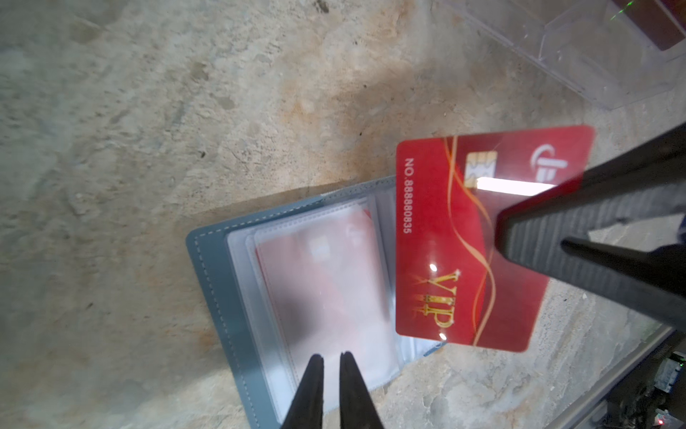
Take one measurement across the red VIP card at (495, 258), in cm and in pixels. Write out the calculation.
True size ~ 8.1 cm
Edge pixels: (495, 133), (495, 348)
Size in pixels = 348 - 133 = 215 px
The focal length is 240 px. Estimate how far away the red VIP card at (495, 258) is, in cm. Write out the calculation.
Depth = focal length * true size / size in pixels = 240 * 8.1 / 215 = 9.0 cm
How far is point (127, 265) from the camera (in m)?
0.09
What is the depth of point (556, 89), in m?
0.17
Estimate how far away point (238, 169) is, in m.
0.10
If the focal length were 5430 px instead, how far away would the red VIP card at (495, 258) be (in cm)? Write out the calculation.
Depth = focal length * true size / size in pixels = 5430 * 8.1 / 215 = 204.6 cm
